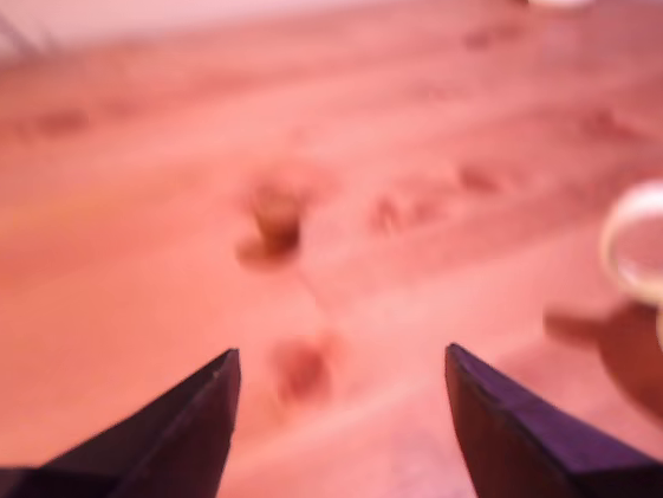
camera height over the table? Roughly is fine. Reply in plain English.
The camera is at 0.19 m.
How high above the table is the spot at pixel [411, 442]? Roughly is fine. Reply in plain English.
Its height is 0.00 m.
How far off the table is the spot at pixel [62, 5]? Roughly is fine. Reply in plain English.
Its height is 0.05 m.
